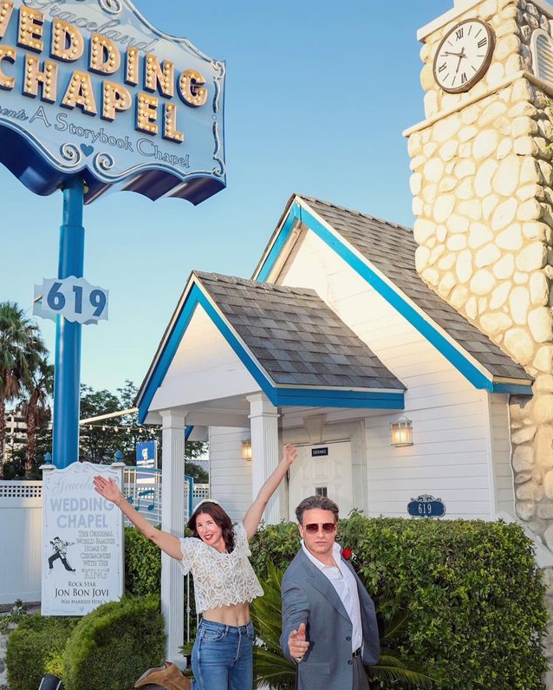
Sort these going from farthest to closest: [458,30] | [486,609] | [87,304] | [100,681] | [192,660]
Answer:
1. [87,304]
2. [458,30]
3. [100,681]
4. [486,609]
5. [192,660]

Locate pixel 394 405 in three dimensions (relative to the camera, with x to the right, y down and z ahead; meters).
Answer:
(1.28, 0.66, 7.69)

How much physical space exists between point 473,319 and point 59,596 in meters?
5.39

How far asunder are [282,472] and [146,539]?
401cm

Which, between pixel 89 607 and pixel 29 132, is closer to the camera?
pixel 89 607

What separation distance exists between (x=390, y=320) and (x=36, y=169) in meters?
6.18

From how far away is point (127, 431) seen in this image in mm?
38825

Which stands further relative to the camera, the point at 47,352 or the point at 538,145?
the point at 47,352

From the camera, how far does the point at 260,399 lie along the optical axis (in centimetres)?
681

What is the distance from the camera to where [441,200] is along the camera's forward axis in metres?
8.29

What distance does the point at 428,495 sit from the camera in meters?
7.41

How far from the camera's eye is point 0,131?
33.8ft

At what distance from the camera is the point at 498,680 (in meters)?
5.14

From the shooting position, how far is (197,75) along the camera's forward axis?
1298 cm

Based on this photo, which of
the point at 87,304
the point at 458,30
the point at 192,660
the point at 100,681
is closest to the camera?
the point at 192,660

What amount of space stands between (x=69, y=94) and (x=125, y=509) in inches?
335

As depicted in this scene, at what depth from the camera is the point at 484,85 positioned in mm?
7881

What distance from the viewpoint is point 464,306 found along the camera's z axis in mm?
7863

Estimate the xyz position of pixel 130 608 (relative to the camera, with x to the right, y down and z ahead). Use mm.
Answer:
(-1479, 2675, 6969)

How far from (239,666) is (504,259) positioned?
4.97 m

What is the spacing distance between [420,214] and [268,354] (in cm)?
295

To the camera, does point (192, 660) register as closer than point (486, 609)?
Yes

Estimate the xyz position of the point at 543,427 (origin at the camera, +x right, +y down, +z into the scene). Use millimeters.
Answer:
(2502, 780, 6695)
